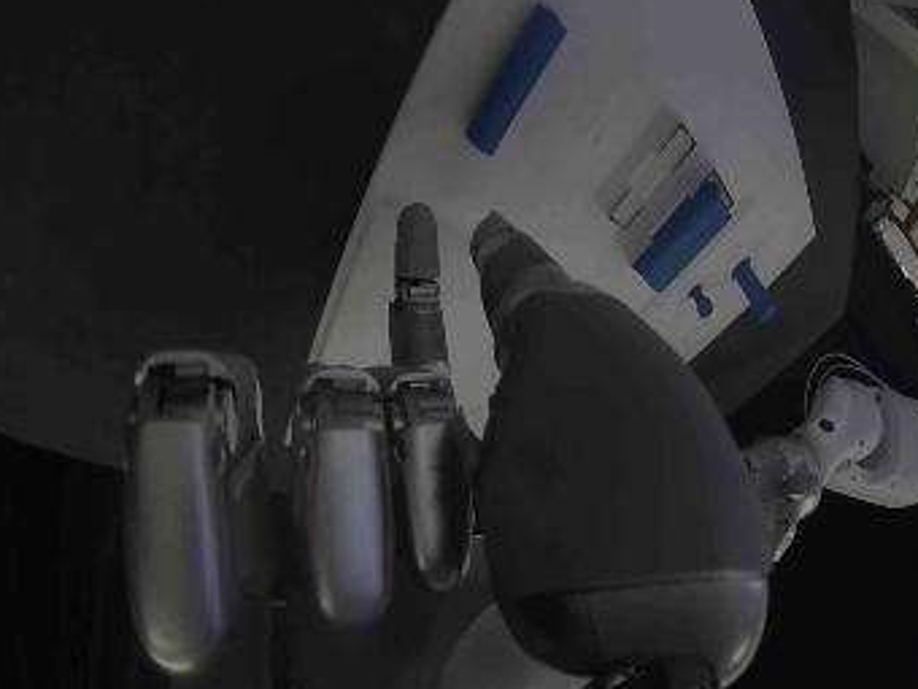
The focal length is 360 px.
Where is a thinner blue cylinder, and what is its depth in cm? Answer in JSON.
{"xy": [541, 33], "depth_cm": 11.4}
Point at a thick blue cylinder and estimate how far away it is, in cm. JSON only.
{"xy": [697, 217], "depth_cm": 17.5}
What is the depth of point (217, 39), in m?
0.10
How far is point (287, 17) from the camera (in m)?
0.10
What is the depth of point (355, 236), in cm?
17.3
